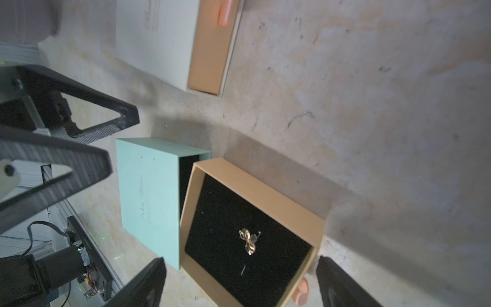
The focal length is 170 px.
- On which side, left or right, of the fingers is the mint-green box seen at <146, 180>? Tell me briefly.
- Left!
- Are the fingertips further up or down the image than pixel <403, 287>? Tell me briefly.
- In the image, the fingertips appear further up.
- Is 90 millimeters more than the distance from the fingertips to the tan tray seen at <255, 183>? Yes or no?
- Yes
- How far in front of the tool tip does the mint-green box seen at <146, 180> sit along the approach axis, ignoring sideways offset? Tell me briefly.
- Something like 64 millimeters.
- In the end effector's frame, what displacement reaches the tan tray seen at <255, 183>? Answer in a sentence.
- It's 8 millimeters right, 20 millimeters up and 42 millimeters forward in the gripper's frame.
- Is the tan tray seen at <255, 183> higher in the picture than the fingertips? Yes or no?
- Yes.
